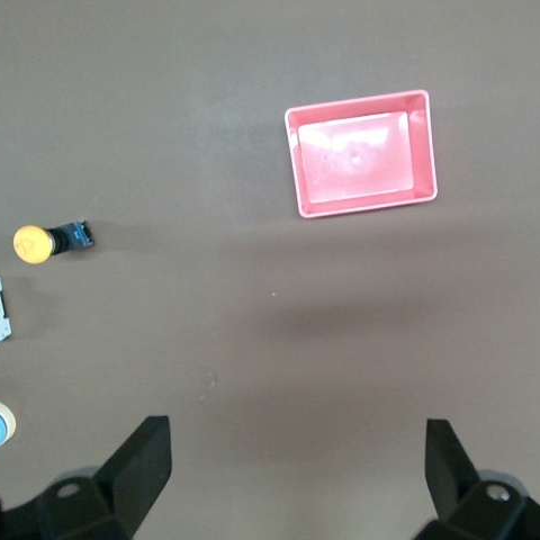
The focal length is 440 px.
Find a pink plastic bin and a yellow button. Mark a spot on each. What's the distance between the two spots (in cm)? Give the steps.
Pink plastic bin: at (362, 152), depth ~ 50.6 cm
Yellow button: at (32, 241), depth ~ 44.0 cm
Offset in the image plane ~ 35.8 cm
Depth offset = 50.6 - 44.0 = 6.6 cm
Distance = sqrt(offset in the image plane**2 + depth offset**2) = sqrt(35.8**2 + 6.6**2) = 36.4 cm
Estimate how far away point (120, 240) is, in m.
0.518
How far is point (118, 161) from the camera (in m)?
0.500
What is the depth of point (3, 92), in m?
0.481
